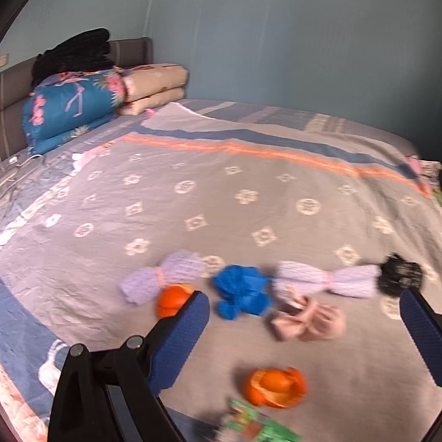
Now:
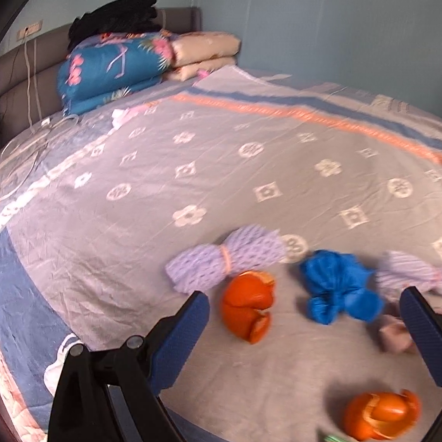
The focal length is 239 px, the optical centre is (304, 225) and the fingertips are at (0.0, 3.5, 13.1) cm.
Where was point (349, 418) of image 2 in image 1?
[244, 386]
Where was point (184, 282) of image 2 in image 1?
[133, 295]
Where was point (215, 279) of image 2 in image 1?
[154, 291]
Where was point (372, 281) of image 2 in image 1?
[269, 286]
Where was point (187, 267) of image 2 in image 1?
[134, 284]
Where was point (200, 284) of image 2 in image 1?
[144, 295]
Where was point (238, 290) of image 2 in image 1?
[168, 297]
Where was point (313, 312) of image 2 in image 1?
[221, 311]
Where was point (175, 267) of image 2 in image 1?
[126, 285]
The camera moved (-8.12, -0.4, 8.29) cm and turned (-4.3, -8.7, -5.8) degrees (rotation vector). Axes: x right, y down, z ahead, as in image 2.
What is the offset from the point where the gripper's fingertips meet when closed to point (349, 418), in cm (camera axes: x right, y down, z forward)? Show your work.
In image 1: (244, 386)
Lens distortion: too large to triangulate
Depth ≈ 13.8 cm
Right of the camera ≈ 3.6 cm
Down from the camera ≈ 15.1 cm
From the fingertips = (right, down, depth) − fingertips = (3.6, 15.1, 13.8) − (0.0, 3.5, 13.1) = (3.6, 11.6, 0.7) cm
Between the fingers? no
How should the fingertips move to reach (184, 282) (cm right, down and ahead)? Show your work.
In image 1: (133, 295)
Lens distortion: too large to triangulate
Depth ≈ 20.4 cm
Right of the camera ≈ -11.5 cm
Down from the camera ≈ 5.6 cm
From the fingertips = (right, down, depth) − fingertips = (-11.5, 5.6, 20.4) − (0.0, 3.5, 13.1) = (-11.5, 2.1, 7.3) cm
Between the fingers? no
